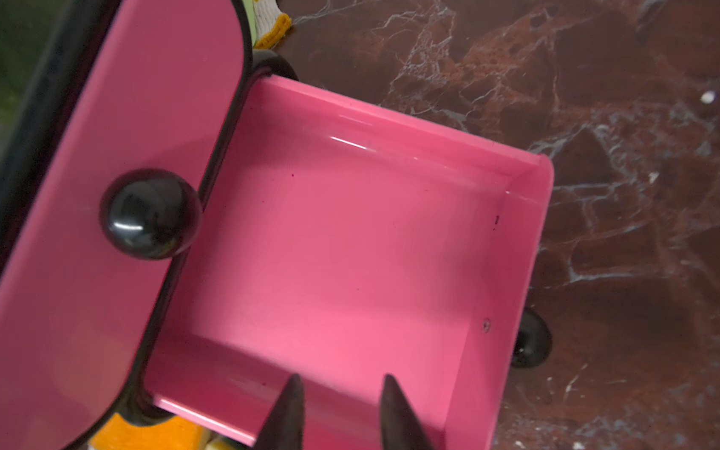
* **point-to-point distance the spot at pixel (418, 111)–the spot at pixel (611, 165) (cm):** 13.4
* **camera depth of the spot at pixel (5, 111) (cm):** 7.4
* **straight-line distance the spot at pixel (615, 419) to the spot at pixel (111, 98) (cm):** 27.6
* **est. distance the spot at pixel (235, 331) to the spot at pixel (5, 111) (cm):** 13.2
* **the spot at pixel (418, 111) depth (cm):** 24.4
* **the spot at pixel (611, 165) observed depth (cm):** 19.9
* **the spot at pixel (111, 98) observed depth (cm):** 8.2
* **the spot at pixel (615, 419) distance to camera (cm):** 17.4
